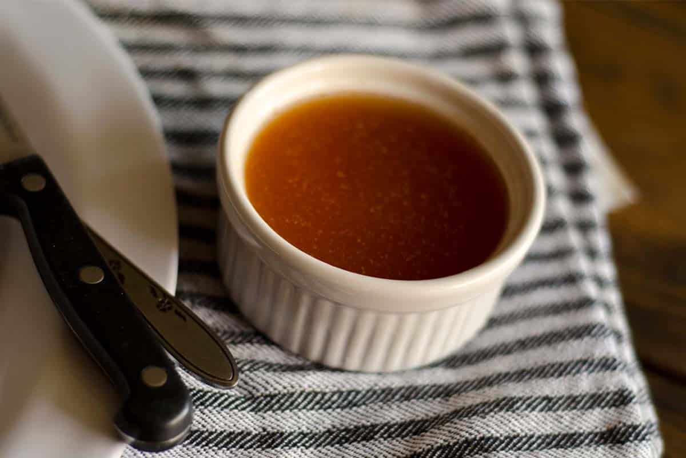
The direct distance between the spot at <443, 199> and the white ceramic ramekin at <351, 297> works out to 5.2 cm.
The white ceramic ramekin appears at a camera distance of 29.0 cm.
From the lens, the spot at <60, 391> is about 27.4 cm away.
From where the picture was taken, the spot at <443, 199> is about 32.7 cm away.
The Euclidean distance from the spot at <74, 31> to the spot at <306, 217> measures 9.9 cm.
